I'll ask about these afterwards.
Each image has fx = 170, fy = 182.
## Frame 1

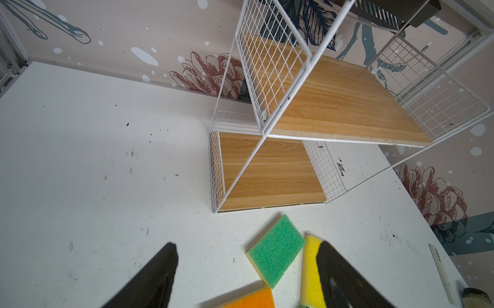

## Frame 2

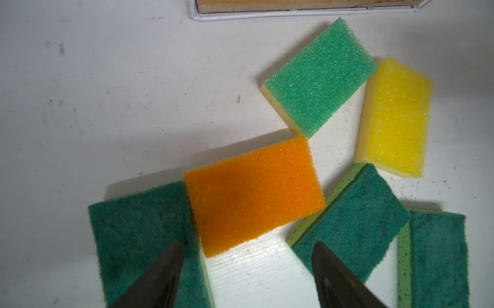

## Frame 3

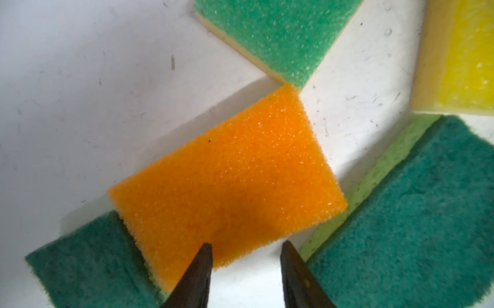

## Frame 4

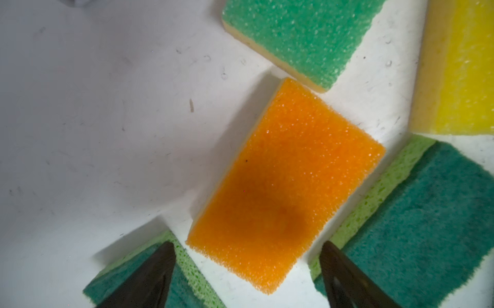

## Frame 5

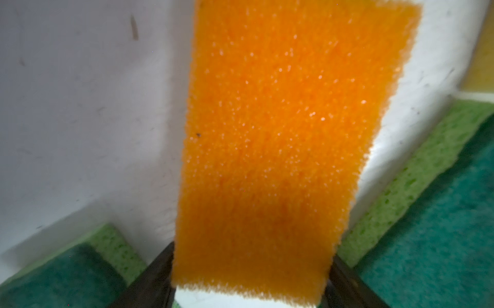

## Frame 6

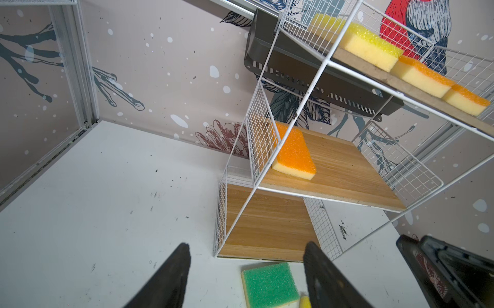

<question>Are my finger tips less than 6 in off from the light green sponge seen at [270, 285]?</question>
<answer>no</answer>
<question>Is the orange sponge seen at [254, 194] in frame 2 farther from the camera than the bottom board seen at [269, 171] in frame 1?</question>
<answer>no</answer>
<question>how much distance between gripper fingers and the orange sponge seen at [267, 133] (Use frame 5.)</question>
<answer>approx. 2.6 in</answer>
